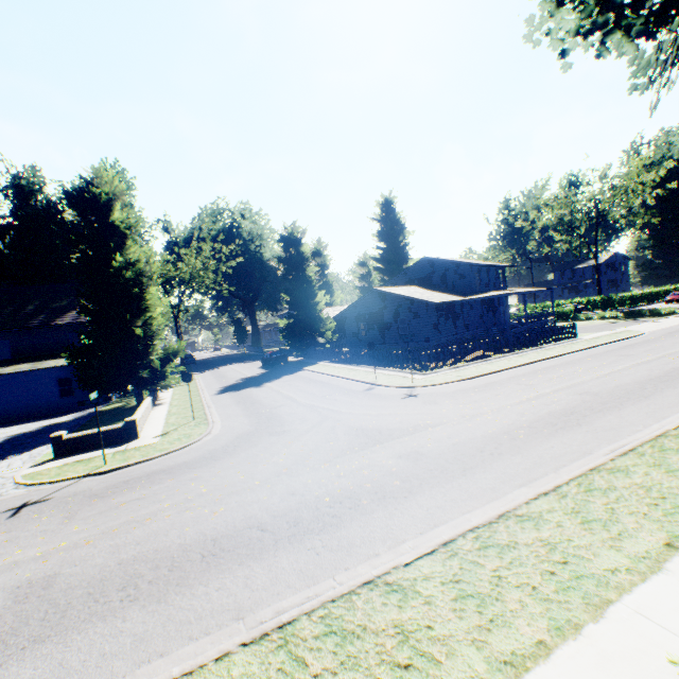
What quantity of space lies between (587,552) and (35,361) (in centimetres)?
3532

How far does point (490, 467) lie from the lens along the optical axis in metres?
7.90

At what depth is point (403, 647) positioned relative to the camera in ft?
12.5

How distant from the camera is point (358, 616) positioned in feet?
14.0

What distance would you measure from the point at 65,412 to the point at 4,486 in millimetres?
17119

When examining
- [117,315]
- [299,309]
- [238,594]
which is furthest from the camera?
[299,309]

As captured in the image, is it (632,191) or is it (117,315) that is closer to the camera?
(117,315)

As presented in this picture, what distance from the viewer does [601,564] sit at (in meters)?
4.56

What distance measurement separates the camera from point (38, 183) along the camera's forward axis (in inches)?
1602

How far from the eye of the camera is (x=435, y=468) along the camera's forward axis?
26.9ft

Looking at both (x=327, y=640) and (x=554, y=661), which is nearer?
(x=554, y=661)

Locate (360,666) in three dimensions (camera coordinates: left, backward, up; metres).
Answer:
(-0.22, -3.65, -3.52)

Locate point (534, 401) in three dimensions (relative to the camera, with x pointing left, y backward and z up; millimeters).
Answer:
(-7060, -12312, -2251)

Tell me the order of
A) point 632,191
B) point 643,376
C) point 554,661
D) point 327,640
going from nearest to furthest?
1. point 554,661
2. point 327,640
3. point 643,376
4. point 632,191

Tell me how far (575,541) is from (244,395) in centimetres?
1945

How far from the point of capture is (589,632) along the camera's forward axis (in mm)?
3688

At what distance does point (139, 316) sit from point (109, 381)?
15.8ft

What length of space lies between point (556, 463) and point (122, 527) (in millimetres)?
9738

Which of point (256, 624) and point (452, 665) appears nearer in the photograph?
point (452, 665)

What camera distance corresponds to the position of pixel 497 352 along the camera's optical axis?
2330 cm

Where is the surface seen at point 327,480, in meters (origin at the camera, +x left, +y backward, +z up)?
(0.30, -8.35, -3.46)

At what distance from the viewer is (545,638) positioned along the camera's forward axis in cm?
369

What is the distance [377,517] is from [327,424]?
647 centimetres
